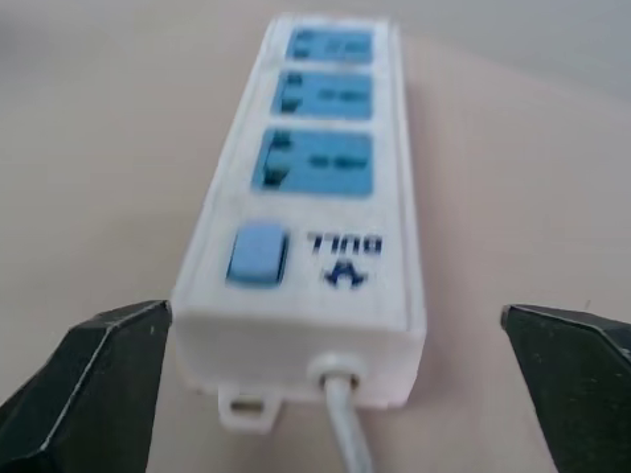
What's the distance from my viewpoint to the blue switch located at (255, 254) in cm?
Around 12.7 cm
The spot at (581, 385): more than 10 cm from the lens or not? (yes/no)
No
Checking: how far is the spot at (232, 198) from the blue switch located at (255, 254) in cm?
Around 2.6 cm
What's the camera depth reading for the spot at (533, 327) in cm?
Around 9.3 cm
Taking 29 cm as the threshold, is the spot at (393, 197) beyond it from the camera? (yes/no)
No
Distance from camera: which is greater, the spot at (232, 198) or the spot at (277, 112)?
The spot at (277, 112)
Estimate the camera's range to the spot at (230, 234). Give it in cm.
Around 13.6 cm
